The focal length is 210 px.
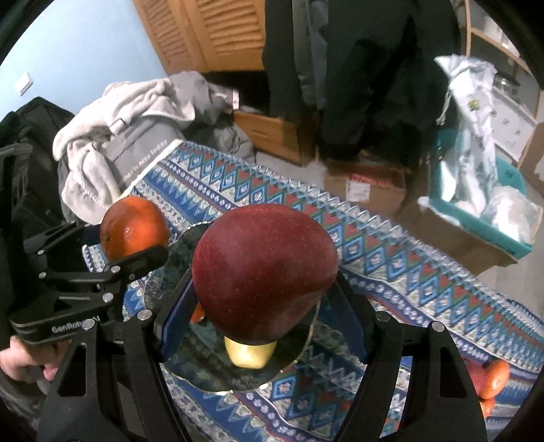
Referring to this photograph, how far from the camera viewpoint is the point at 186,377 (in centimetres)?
21.0

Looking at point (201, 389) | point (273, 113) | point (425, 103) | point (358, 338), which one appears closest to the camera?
point (358, 338)

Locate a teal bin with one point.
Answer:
(510, 204)

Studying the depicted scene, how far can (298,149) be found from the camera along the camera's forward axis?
2.508ft

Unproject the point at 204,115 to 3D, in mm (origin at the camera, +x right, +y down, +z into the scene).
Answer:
(-214, -382, 677)

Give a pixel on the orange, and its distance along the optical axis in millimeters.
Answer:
(134, 226), 134 millimeters

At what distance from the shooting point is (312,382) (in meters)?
0.180

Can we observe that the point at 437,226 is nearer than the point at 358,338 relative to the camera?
No

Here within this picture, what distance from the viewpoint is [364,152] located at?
0.683 metres

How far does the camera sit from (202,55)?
2.018 feet

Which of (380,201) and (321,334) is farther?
(380,201)

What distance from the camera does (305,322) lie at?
0.683 ft

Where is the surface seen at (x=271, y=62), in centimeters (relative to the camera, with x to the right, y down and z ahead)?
(2.0, -40.9, 43.1)

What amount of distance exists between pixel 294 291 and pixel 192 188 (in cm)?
37.8

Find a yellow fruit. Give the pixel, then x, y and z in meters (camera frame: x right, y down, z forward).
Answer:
(250, 353), at (-0.014, 0.145, 0.194)

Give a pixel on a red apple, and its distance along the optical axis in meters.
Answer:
(263, 272), 0.081 meters

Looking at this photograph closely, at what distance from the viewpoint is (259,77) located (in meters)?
0.726

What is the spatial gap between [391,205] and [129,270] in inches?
26.38

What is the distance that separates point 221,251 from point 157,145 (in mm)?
530

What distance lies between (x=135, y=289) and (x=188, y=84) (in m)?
0.676

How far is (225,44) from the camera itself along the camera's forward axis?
1.713 ft
